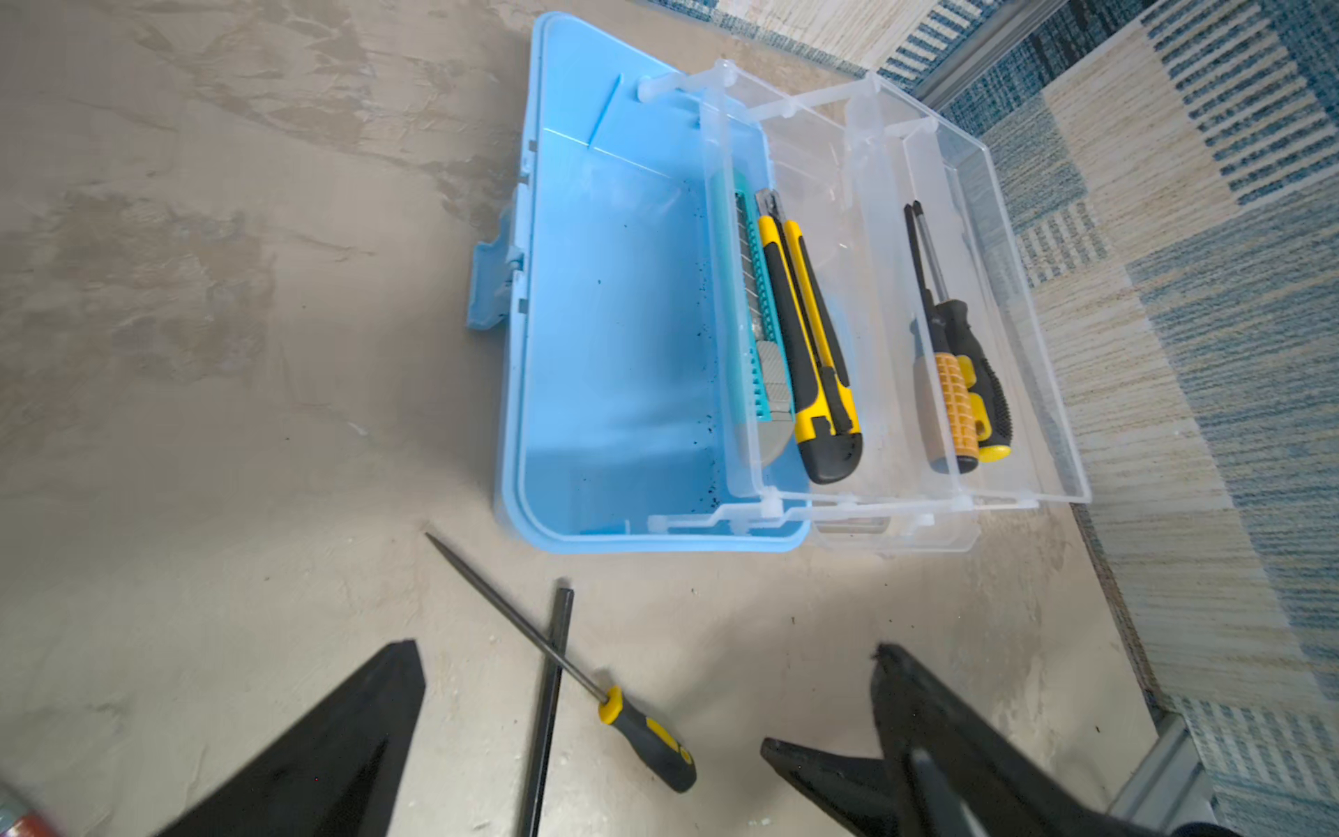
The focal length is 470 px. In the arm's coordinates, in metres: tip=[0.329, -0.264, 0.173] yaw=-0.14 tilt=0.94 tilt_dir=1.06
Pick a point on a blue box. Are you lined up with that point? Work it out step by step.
Blue box: at (617, 348)
Going straight down, the gripper lands at: (494, 637)
Error right in the image ≈ 0.057 m
Error up in the image ≈ 0.153 m
Image right, in the arm's axes = (cos(yaw), sin(yaw)) = (cos(-0.14), sin(-0.14)) = (0.990, -0.140)
Image up, in the arm's axes = (-sin(yaw), cos(yaw)) = (0.140, 0.990)
Move = error right × image right + error up × image up = 0.057 × (0.990, -0.140) + 0.153 × (0.140, 0.990) = (0.078, 0.143) m
Goal = tip + move = (0.329, -0.264) + (0.078, 0.143) = (0.407, -0.121) m
Distance to move = √(0.078² + 0.143²) = 0.163 m
Lined up (within 0.02 m)? 0.163 ≥ 0.02, so no
